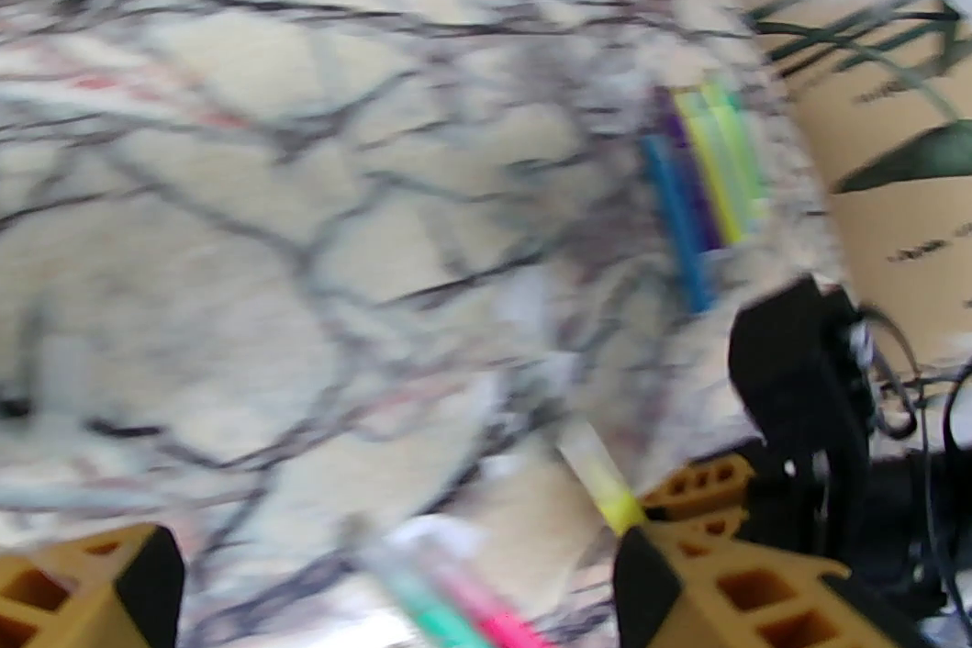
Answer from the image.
(1) Which is horizontally closer to the left edge of the image, the blue pen at (660, 172) or the green pen at (431, 616)?
Solution: the green pen
(2) Scanning the image like a line of Arabic text, which would you come to first, the blue pen at (660, 172) or the pink pen at (488, 612)?
Solution: the blue pen
(3) If the image is covered over from the bottom upward, is the blue pen at (660, 172) hidden before the pink pen at (488, 612)?
Solution: no
